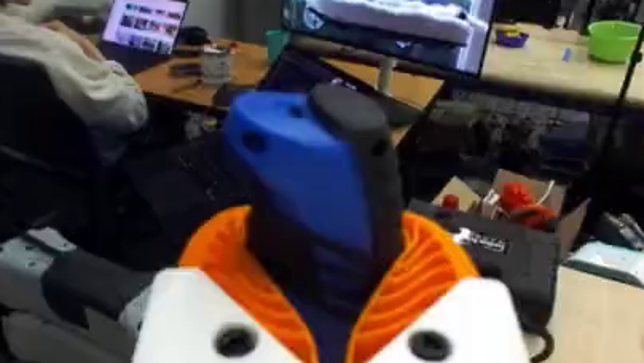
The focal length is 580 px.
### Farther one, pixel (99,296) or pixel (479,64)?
Pixel (479,64)

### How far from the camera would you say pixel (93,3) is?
About 2.26 m

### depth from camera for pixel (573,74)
About 2.03 m

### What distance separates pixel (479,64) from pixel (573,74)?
About 0.76 m

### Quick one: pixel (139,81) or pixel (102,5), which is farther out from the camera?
Pixel (102,5)

